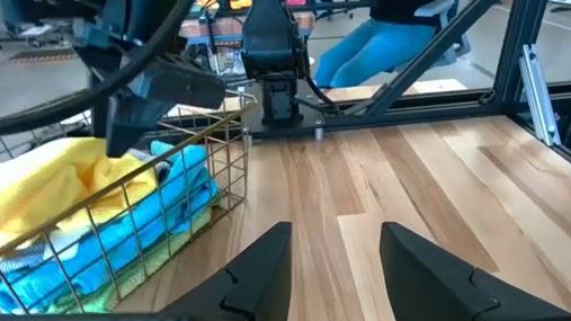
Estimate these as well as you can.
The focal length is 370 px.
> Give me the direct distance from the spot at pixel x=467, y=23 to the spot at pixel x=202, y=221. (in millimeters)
approx. 440 millimeters
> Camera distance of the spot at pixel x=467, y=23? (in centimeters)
approx. 49.8 centimeters
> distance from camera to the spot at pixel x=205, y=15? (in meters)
approx. 1.518 meters
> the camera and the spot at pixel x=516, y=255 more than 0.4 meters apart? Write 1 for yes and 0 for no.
0
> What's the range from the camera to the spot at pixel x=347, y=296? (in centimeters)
approx. 30.3 centimeters
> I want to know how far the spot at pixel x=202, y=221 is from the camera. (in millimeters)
approx. 382 millimeters
